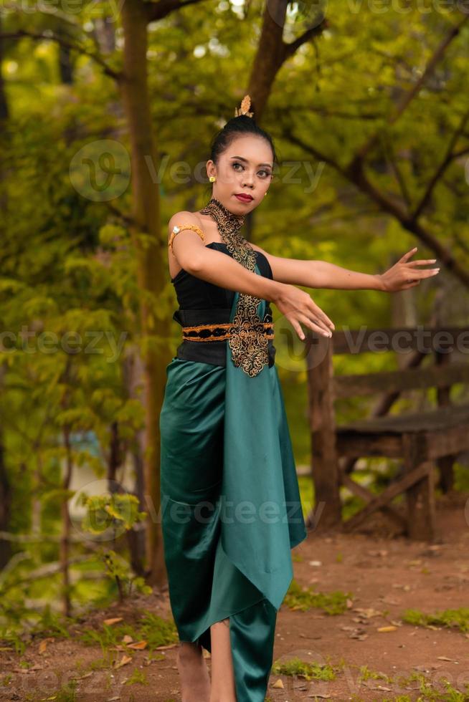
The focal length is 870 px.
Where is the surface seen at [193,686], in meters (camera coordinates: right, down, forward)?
(-0.15, 1.24, 3.22)

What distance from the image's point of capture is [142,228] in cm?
563

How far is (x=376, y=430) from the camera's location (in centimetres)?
638

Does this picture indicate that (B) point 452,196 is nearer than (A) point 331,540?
No

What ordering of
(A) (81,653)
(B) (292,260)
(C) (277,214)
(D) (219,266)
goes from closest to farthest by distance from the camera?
(D) (219,266)
(B) (292,260)
(A) (81,653)
(C) (277,214)

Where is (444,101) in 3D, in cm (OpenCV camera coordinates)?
(194, -231, 805)

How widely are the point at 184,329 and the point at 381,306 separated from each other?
13.0 meters

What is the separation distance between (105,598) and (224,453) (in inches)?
115

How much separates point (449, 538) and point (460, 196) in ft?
14.0

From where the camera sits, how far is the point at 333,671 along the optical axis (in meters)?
3.80

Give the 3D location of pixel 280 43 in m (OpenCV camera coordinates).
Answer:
(0.27, -1.84, 5.21)

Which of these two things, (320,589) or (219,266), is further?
(320,589)

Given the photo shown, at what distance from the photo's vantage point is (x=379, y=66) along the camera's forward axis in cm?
804

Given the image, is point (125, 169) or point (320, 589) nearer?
point (320, 589)

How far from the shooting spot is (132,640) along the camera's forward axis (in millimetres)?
4301

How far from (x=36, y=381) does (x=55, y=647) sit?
10.0 feet

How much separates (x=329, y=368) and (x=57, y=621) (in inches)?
115

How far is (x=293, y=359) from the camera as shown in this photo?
28.2 feet

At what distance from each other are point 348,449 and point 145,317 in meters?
2.02

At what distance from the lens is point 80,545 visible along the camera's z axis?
39.8ft

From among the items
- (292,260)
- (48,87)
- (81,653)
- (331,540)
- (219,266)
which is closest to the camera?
(219,266)

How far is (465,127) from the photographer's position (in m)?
8.16

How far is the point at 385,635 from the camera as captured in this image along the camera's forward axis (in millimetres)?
4371
